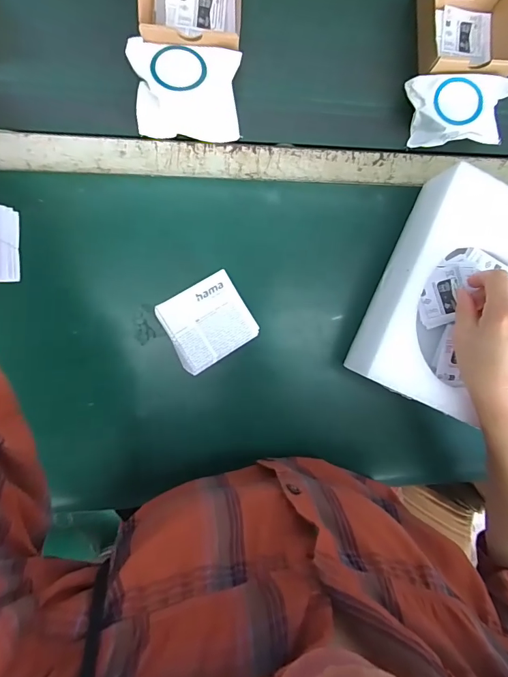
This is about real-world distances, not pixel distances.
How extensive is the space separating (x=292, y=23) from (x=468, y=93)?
0.254 m

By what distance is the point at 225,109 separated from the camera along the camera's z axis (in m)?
0.400

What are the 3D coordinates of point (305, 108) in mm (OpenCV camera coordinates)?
(71, -315, 504)

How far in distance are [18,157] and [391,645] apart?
0.503 metres

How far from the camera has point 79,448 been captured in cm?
45.4

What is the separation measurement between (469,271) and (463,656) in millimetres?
320

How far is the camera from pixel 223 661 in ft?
0.690

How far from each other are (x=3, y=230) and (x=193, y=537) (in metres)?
0.335

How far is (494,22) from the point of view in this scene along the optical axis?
0.405 metres

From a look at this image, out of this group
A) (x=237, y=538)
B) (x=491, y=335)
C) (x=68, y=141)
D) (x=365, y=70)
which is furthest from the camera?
(x=365, y=70)

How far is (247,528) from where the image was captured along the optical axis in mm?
285

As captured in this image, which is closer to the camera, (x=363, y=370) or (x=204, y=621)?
(x=204, y=621)

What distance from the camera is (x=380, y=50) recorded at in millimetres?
445

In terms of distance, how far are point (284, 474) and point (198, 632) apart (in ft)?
0.464

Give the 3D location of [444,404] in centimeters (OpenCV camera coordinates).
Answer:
(18.6, 6.3, 37.4)

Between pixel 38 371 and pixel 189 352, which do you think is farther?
pixel 38 371

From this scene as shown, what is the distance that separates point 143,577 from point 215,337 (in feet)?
0.669

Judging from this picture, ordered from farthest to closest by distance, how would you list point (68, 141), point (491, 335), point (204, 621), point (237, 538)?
point (68, 141) > point (491, 335) > point (237, 538) > point (204, 621)

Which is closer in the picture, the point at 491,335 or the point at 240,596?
the point at 240,596

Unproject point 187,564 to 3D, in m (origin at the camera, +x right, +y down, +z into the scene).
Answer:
(-0.039, 0.135, 0.256)

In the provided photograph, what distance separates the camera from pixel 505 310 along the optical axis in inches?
12.81

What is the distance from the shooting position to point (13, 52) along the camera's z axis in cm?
41.8

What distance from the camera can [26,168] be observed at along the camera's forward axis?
41.2cm
